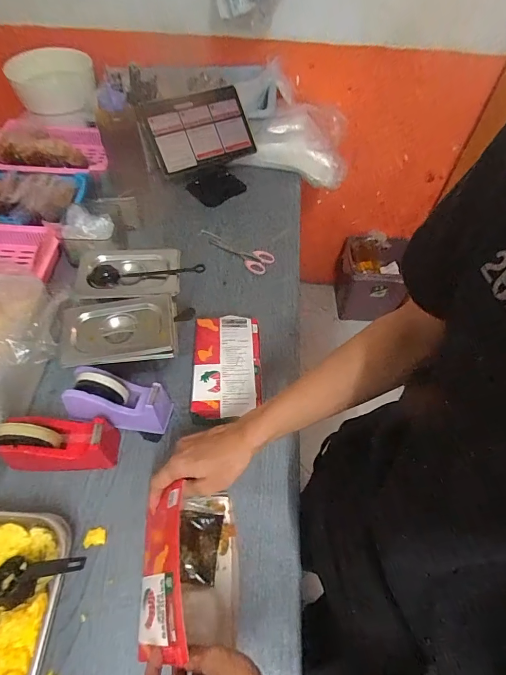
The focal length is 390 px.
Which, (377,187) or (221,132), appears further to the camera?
(377,187)

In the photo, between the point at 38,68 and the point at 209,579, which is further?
the point at 38,68

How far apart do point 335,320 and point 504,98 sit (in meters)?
0.996

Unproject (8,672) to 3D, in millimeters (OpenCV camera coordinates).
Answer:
(-275, 375, 435)

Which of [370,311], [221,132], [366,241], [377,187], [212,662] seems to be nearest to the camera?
[212,662]

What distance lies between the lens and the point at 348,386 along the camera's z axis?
449 mm

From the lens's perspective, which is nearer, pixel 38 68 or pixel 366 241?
pixel 38 68

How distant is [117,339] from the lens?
62.4 centimetres

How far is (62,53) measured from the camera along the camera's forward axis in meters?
0.997

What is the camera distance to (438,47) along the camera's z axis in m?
1.043

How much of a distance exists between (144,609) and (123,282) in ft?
1.622

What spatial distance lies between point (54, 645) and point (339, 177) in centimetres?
110.9

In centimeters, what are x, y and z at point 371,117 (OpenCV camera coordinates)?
(38.4, -71.0, 125.4)

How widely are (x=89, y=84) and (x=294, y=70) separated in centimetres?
57.6

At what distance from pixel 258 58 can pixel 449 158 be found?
0.723m

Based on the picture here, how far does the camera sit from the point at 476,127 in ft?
4.095

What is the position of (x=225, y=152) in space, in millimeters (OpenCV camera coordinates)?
(-67, -463, 970)

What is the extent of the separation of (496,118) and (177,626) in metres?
1.538

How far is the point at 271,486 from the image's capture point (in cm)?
61.3

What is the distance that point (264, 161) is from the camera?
1.054m

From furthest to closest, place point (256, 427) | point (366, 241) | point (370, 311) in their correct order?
point (370, 311), point (366, 241), point (256, 427)

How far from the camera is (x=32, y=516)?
53.4 cm

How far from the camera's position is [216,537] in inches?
20.67
